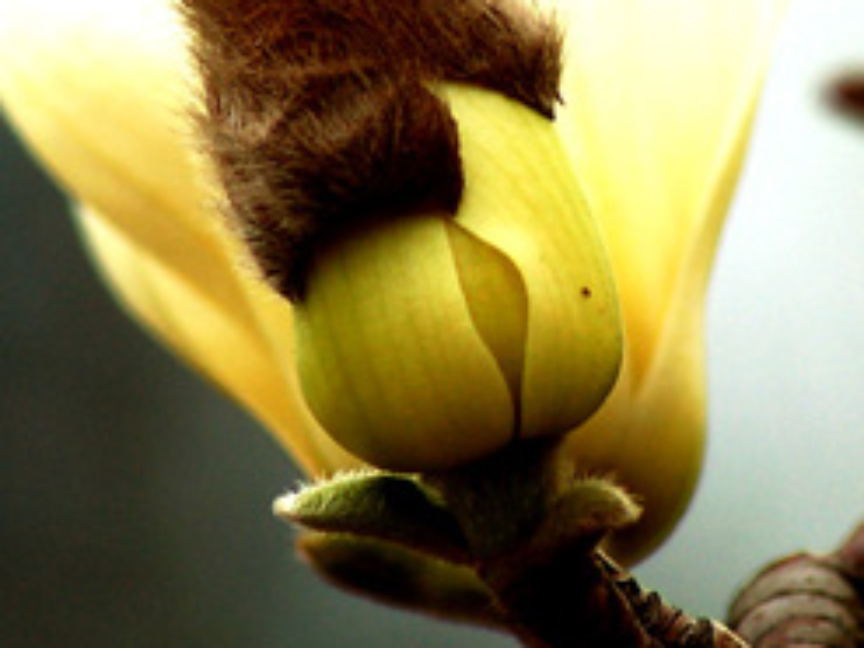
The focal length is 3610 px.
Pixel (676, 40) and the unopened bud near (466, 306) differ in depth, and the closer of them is the unopened bud near (466, 306).
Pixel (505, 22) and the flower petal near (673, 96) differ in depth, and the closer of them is pixel (505, 22).
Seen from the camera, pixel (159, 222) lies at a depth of 0.236 m.
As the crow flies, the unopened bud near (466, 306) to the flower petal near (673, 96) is 0.042 m.
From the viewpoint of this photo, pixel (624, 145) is 0.237 m away.
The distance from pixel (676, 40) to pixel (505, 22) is 0.034 m.
